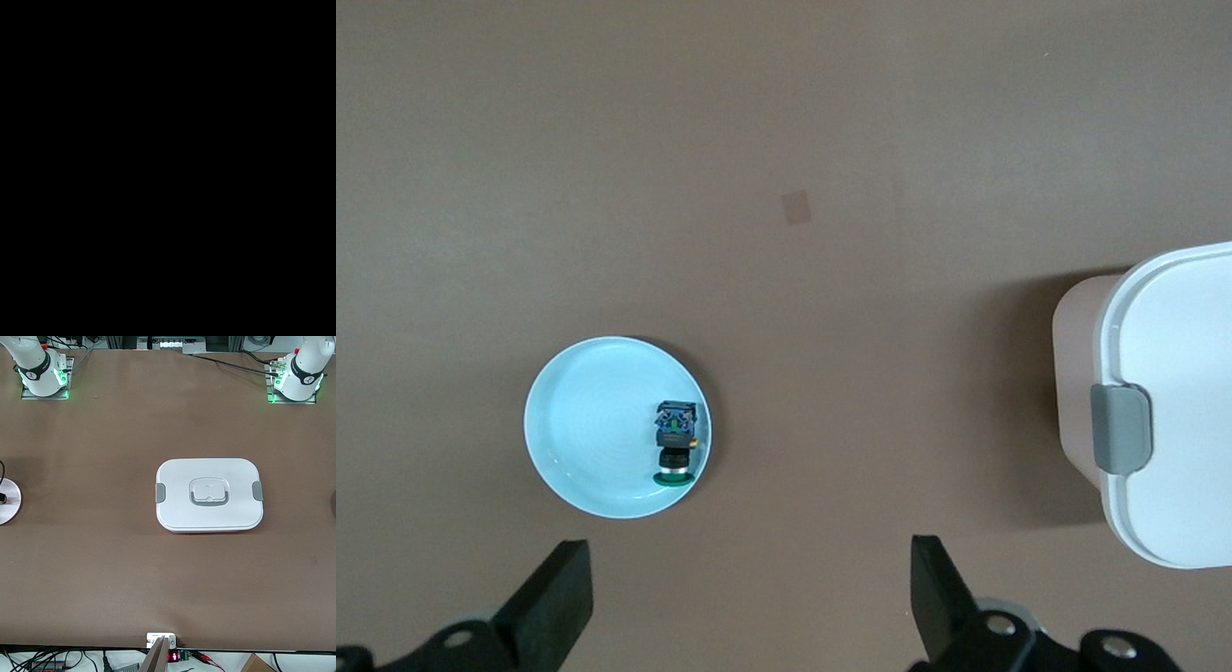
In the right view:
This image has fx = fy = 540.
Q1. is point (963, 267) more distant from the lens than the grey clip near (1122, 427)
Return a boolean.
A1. true

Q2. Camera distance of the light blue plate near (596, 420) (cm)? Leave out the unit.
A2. 54.8

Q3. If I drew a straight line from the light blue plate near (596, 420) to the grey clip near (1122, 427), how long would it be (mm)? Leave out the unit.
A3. 462

